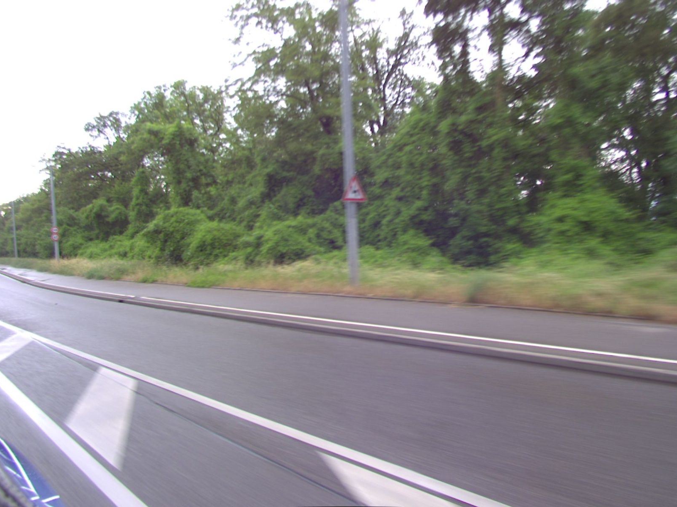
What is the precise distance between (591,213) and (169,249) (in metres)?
18.5

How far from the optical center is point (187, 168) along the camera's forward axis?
1058 inches

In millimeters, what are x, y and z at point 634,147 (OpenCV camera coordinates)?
(12289, -4300, 17176)

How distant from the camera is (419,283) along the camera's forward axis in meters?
10.3

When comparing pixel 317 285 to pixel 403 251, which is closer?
pixel 317 285

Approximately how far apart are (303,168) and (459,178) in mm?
10644

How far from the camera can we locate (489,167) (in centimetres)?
1645

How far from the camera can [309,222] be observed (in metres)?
18.8

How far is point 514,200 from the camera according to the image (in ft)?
50.8

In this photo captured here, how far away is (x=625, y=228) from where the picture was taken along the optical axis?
1342 centimetres

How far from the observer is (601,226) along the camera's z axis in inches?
500

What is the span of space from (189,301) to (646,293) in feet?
37.6

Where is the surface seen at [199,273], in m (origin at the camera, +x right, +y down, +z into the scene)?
(-6.03, 0.83, 18.46)

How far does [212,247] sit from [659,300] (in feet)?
57.7

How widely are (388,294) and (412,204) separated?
9.03m

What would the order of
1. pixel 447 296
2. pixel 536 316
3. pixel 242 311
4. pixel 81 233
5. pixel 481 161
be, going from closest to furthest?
pixel 536 316, pixel 447 296, pixel 242 311, pixel 481 161, pixel 81 233

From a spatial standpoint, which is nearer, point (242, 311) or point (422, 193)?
point (242, 311)

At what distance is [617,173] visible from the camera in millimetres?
18283

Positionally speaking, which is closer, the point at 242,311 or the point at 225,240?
the point at 242,311

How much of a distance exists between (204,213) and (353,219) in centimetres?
920

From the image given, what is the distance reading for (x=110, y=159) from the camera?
53181 mm

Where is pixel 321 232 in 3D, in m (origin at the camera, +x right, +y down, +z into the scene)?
(-0.75, -0.93, 18.92)

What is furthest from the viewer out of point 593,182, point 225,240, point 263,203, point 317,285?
point 263,203
